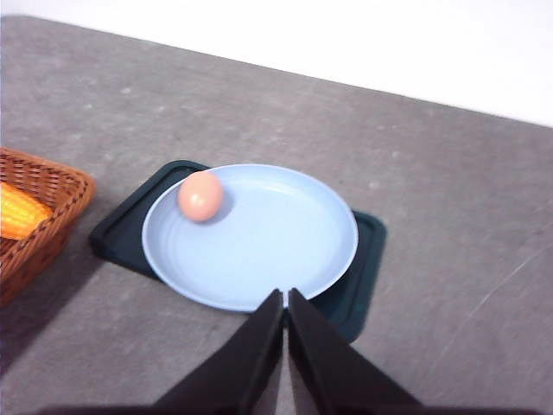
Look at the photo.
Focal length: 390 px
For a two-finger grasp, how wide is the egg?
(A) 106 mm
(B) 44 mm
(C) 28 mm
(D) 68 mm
(B)
